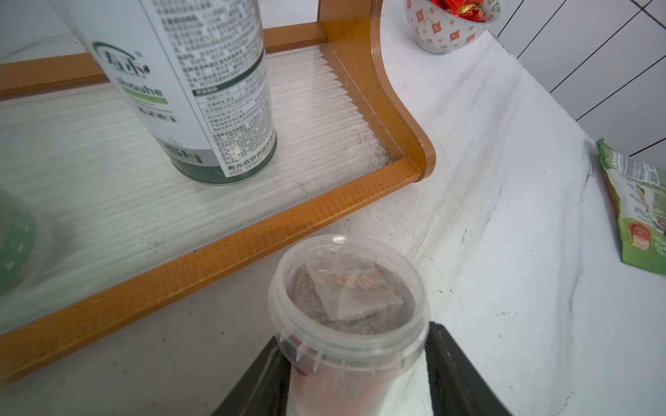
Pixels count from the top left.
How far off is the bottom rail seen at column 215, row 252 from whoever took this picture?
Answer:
I'd say 133 mm.
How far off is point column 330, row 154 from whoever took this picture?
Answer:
I'd say 194 mm.
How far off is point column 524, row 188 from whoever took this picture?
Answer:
I'd say 236 mm.
